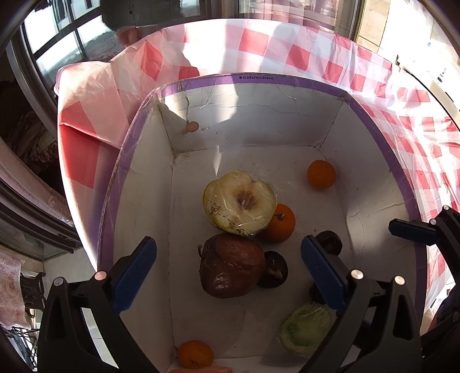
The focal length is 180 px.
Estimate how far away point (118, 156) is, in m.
0.118
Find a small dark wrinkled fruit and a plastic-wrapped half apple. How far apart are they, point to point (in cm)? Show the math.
Small dark wrinkled fruit: at (275, 275), depth ≈ 16.0 cm
Plastic-wrapped half apple: at (240, 205), depth ≈ 16.2 cm
Gap across the image ≈ 8.1 cm
Depth gap = 16.2 - 16.0 = 0.2 cm
Total distance = √(gap across the image² + depth gap²) = √(8.1² + 0.2²) = 8.1 cm
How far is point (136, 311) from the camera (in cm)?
10.3
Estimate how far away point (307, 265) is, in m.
0.095
